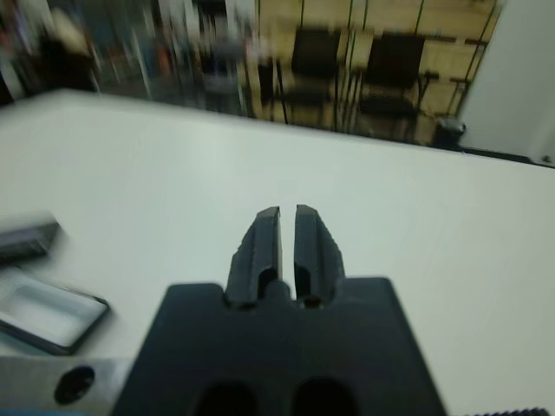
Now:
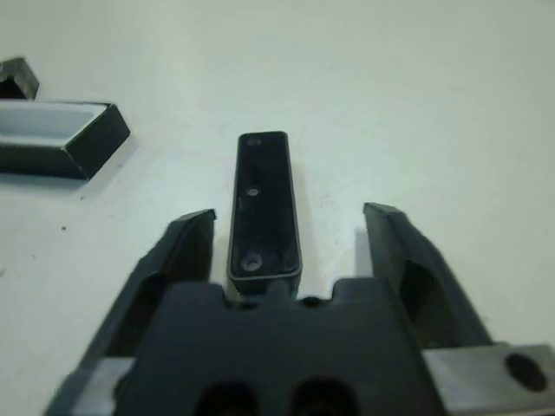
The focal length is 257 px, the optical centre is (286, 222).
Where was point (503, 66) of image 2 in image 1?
[430, 283]
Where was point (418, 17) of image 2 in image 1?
[380, 212]
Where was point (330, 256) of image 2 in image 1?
out of view
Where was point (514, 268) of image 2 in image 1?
out of view
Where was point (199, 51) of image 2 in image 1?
[207, 229]
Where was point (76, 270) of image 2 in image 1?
out of view
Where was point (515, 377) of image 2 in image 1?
on the gripper
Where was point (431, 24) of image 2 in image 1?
[387, 223]
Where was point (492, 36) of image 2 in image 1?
[434, 243]
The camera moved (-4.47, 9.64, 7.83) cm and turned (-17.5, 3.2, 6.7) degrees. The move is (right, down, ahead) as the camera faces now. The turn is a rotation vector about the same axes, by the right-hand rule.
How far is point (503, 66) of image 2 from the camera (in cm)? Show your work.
In image 1: (430, 283)
Lens distortion: too large to triangulate
Depth by eye ≈ 21.8 cm
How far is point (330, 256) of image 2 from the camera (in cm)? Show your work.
In image 1: out of view, so can't triangulate
Depth by eye ≈ 11.6 cm
